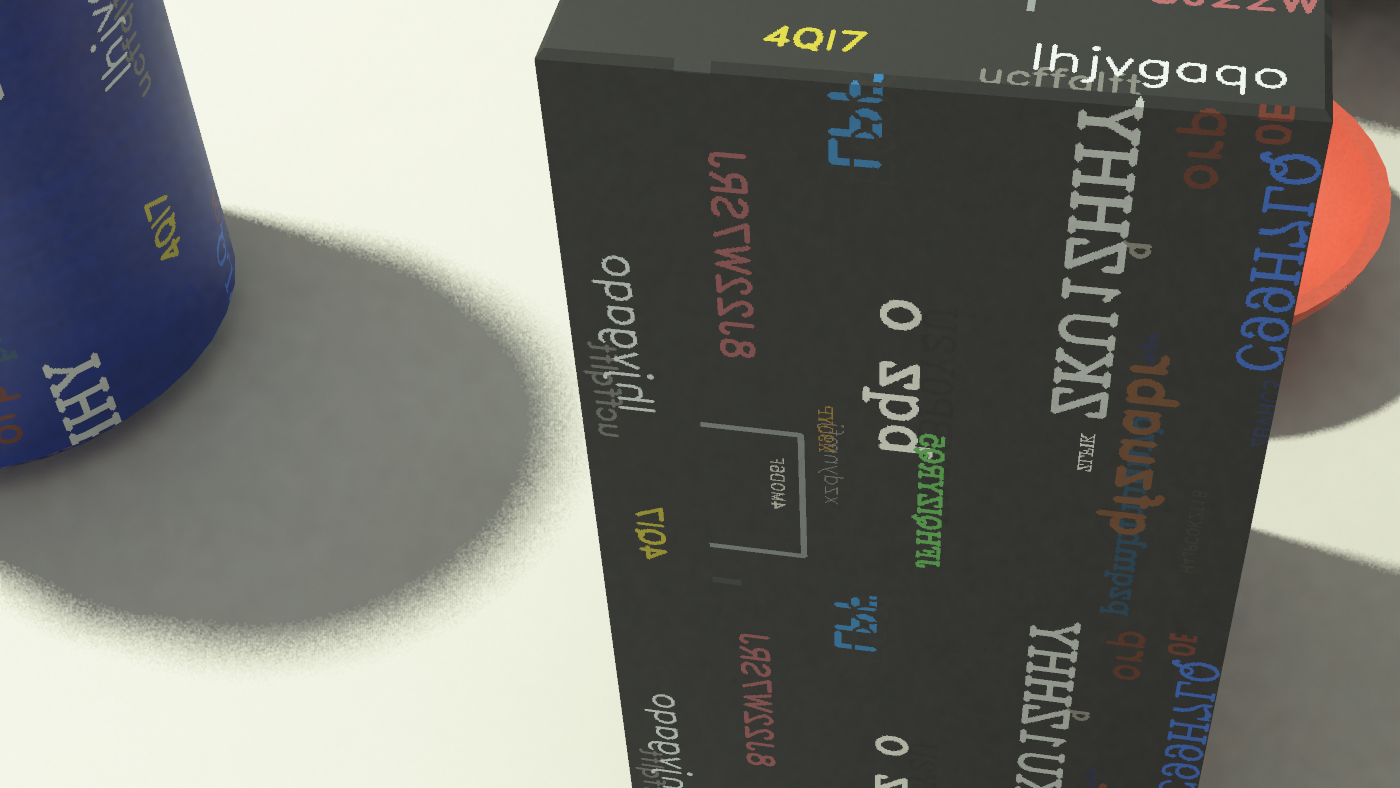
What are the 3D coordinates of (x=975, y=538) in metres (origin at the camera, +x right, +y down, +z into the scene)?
(0.031, 0.016, 0.231)

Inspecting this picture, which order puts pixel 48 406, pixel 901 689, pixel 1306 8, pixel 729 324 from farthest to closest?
pixel 48 406
pixel 901 689
pixel 729 324
pixel 1306 8

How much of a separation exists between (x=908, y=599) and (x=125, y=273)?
0.490 feet

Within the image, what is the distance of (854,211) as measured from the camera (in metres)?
0.201

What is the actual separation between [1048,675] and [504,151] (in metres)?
0.187

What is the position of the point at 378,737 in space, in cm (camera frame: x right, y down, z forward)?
(-4.6, 5.0, 30.1)

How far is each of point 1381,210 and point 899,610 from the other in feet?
0.475

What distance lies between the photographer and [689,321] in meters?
0.216

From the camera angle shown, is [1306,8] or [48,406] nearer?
[1306,8]

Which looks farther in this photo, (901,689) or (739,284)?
(901,689)

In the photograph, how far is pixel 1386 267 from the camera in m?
0.360

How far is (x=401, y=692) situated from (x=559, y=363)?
7.1 centimetres

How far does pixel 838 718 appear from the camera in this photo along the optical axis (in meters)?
0.260

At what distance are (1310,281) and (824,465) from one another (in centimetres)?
14.9

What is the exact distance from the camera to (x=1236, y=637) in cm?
30.6

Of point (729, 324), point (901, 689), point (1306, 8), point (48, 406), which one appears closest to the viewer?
point (1306, 8)

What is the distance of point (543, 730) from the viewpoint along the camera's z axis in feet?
0.986

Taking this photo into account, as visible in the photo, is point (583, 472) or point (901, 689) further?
point (583, 472)

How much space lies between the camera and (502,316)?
36.3cm

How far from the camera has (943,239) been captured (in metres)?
0.201

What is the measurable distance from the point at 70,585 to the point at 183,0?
0.159m

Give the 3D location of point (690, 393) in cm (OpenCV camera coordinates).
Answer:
(-0.1, 0.0, 22.4)

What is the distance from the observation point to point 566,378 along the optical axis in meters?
0.351
